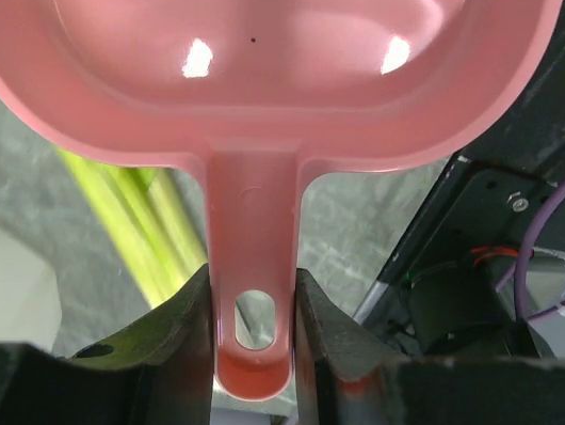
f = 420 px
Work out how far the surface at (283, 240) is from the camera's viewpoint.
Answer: 4.5 inches.
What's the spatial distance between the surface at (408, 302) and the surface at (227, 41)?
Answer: 9.9 inches.
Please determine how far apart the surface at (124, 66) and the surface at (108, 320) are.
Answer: 11.3 inches.
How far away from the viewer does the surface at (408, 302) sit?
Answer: 12.3 inches.
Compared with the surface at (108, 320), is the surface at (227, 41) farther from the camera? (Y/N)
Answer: N.
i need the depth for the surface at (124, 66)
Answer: 4.7 inches.
